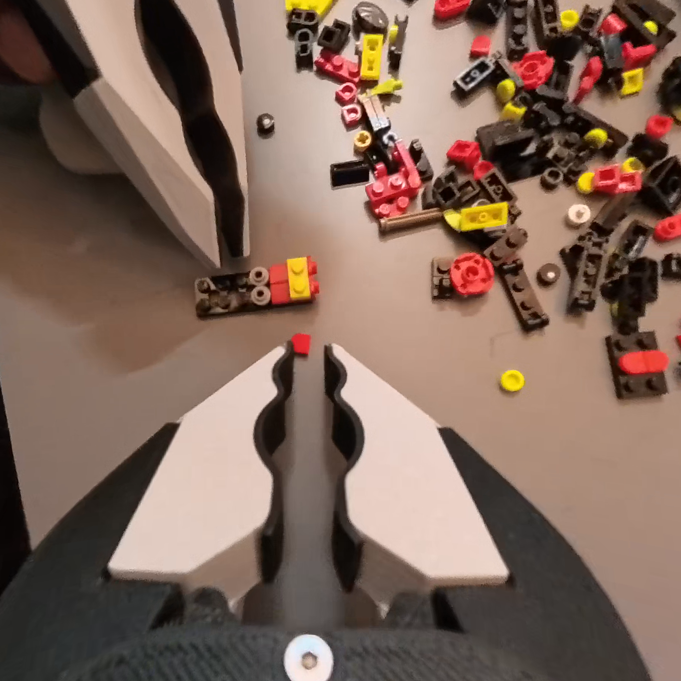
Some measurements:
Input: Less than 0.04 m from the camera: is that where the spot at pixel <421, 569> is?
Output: nope
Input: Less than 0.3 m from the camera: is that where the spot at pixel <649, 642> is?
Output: yep
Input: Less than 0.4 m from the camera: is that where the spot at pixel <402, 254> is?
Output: yep
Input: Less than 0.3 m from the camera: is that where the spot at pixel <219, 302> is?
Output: yep
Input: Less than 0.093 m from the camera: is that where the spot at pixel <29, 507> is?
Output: nope
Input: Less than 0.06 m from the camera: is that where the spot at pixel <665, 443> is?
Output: nope
